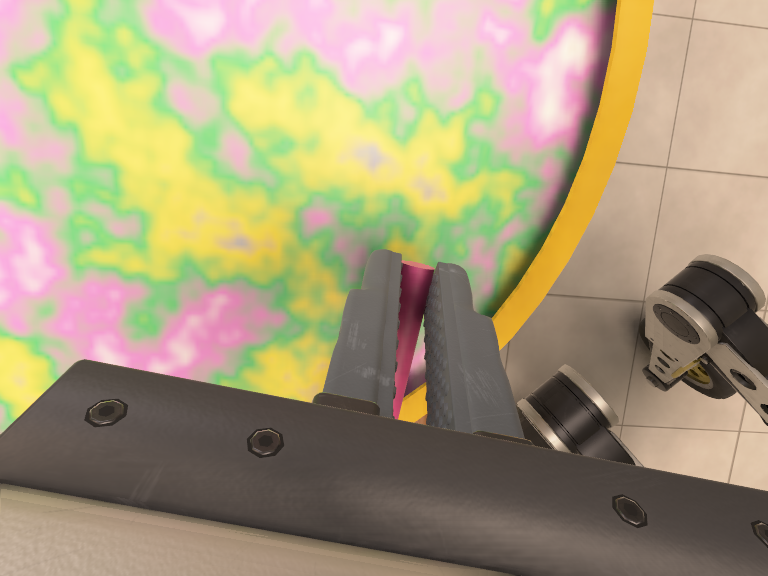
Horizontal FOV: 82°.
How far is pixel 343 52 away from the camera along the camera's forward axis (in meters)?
0.15

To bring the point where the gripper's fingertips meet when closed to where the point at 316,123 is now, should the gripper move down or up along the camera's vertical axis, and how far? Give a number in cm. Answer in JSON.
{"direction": "up", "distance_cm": 5.6}

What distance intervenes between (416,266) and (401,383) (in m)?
0.04

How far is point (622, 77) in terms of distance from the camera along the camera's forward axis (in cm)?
16.3

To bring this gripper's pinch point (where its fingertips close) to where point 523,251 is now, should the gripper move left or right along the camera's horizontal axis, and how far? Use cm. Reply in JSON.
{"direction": "right", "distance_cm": 5.0}

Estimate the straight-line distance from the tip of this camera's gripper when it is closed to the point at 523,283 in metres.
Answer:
0.06

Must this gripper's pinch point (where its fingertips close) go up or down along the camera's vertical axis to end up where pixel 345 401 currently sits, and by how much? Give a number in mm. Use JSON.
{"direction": "down", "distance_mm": 23}

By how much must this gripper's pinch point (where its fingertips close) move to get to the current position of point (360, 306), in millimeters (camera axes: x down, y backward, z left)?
(7, 40, 16)

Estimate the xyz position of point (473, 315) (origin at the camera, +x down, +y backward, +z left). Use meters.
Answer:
(0.008, -0.120, -0.024)

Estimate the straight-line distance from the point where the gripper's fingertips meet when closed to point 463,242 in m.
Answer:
0.04

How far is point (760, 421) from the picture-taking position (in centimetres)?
106.9

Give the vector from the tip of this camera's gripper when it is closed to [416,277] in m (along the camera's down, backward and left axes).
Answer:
(-0.001, 0.008, -0.001)

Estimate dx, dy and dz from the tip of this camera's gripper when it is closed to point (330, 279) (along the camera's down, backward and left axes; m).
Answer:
(-0.001, -0.024, 0.032)

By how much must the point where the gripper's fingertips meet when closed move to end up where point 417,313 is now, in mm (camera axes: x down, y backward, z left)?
(11, 4, -1)

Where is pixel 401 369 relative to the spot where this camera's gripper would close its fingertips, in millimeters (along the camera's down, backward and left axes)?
(30, 1, 4)

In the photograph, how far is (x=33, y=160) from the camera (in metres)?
0.14

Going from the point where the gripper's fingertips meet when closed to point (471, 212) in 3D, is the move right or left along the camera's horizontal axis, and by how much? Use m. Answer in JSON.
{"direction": "right", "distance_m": 0.025}

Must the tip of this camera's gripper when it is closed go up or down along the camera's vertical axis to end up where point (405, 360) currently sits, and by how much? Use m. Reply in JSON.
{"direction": "down", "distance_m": 0.027}
